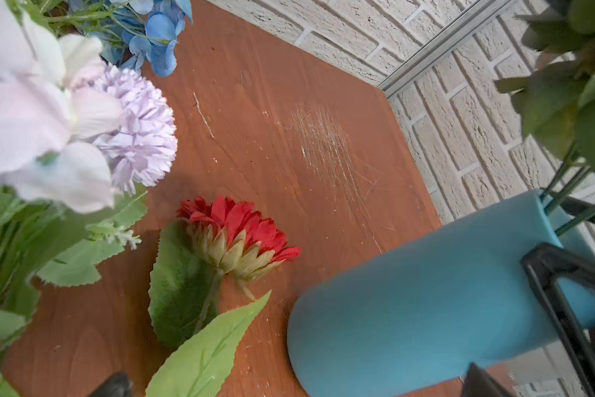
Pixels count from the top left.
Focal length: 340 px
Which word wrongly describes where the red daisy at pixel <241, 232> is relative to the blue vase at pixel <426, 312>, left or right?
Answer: Right.
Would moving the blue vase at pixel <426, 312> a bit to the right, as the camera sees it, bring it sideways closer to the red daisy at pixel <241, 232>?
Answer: No.
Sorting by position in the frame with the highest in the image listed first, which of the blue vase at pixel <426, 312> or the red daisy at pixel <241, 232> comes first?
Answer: The red daisy.
